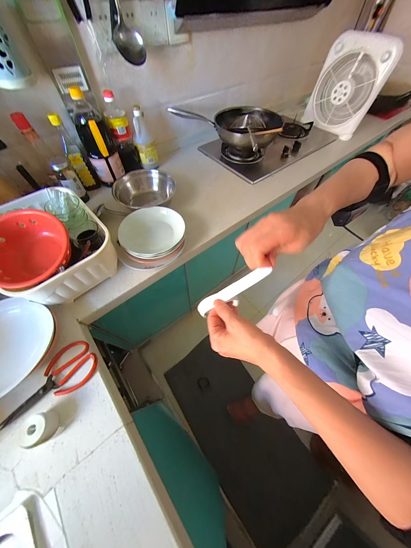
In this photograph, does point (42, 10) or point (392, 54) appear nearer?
point (42, 10)

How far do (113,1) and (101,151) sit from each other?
0.360 meters

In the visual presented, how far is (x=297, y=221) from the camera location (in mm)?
213

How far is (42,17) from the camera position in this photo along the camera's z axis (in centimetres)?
46.5

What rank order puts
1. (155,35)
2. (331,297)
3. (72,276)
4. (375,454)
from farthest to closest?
(155,35), (72,276), (331,297), (375,454)

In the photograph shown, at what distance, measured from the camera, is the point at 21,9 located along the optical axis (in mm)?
446

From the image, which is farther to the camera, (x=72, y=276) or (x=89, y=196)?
(x=89, y=196)

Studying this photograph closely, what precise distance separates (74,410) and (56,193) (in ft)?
1.904

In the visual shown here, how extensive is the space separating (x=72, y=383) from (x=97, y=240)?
1.162 ft

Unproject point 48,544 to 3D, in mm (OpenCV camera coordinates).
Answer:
(-258, 445, 292)

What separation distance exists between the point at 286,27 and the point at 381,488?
1542 millimetres

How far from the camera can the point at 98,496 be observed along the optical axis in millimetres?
320

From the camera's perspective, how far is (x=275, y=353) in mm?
219

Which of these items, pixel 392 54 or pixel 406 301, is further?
pixel 392 54

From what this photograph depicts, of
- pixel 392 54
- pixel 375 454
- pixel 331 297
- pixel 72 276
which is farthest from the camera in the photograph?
pixel 392 54

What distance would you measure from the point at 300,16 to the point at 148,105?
2.797ft

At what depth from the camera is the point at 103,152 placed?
0.649 metres

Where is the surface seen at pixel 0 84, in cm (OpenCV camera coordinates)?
(-52.0, -48.1, 45.1)

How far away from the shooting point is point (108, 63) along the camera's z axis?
1.890 ft

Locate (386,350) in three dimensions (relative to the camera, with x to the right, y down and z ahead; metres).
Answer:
(0.204, 0.087, 0.201)

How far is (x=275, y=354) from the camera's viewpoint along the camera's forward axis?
217mm

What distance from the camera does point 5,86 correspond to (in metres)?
0.457

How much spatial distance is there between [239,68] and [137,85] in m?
0.588
